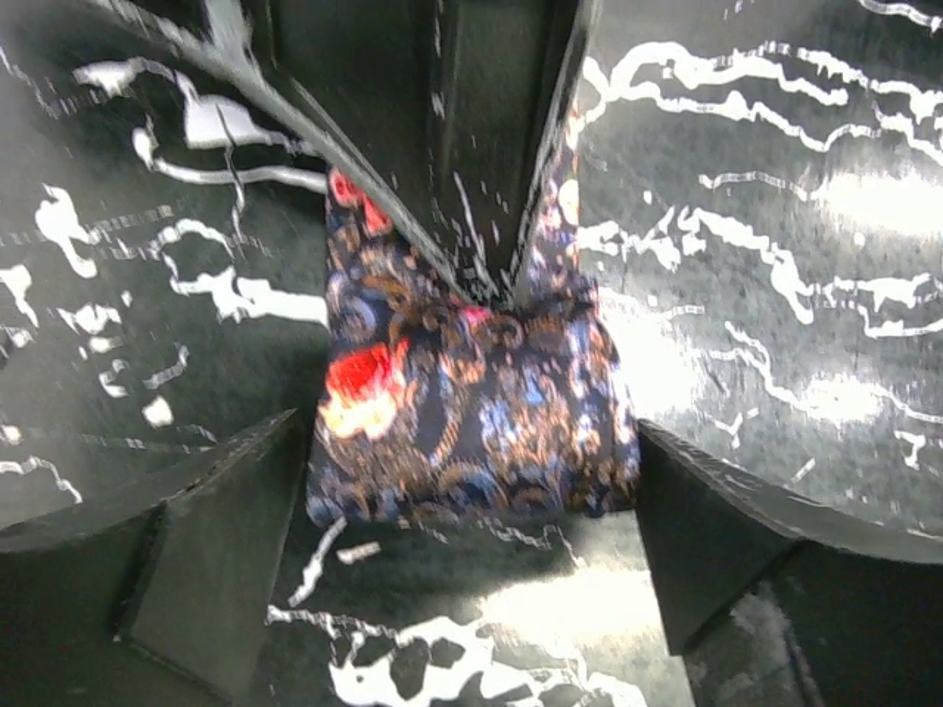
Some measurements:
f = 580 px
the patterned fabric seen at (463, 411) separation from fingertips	3.2 cm
